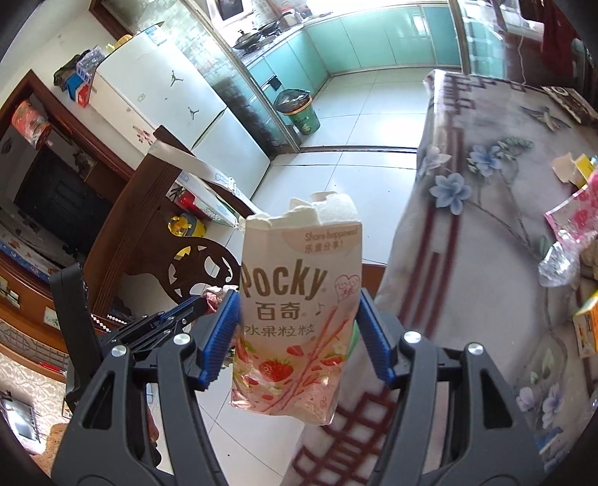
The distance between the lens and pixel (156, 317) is 7.7 inches.
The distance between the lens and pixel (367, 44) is 66.1 inches.
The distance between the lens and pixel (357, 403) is 7.2 inches.
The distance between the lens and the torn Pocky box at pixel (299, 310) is 4.0 inches.
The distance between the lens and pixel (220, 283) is 19.6 inches.
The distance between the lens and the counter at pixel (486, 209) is 8.3 inches.
